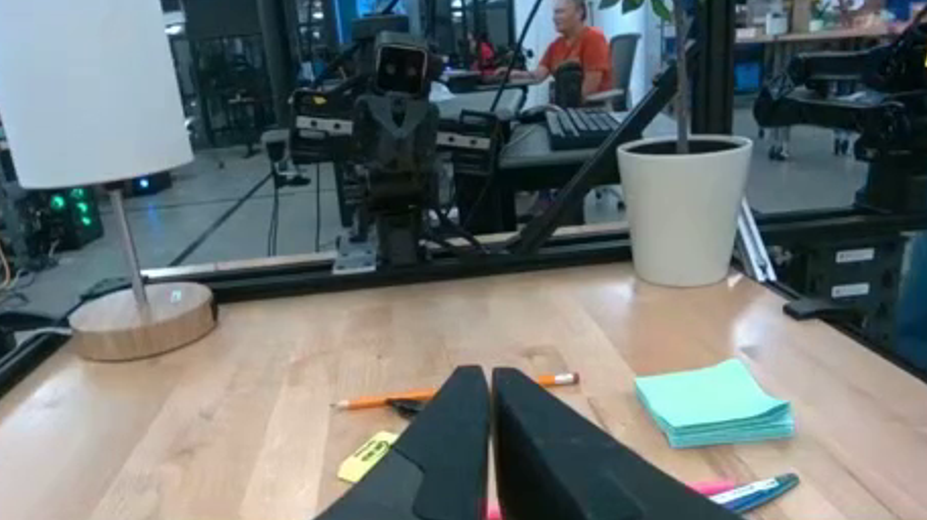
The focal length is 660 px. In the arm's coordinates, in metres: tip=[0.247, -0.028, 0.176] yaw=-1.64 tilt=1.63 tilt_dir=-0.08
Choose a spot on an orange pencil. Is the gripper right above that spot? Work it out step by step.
Orange pencil: pixel (399, 397)
Spot straight below the gripper: below the picture
Gap right in the picture: about -0.051 m
Gap up in the picture: about 0.357 m
Picture right, in the arm's axes = (cos(yaw), sin(yaw)) = (cos(-1.64), sin(-1.64)) = (-0.069, -0.998)
Picture up, in the arm's axes = (-sin(yaw), cos(yaw)) = (0.998, -0.069)
Move = gap right * picture right + gap up * picture up = -0.051 * (-0.069, -0.998) + 0.357 * (0.998, -0.069) = (0.360, 0.026) m
Target = tip + move = (0.247, -0.028) + (0.360, 0.026) = (0.607, -0.002) m
Length of the move = sqrt(0.360^2 + 0.026^2) = 0.361 m
Lined up (within 0.02 m)? 0.361 >= 0.02, so no
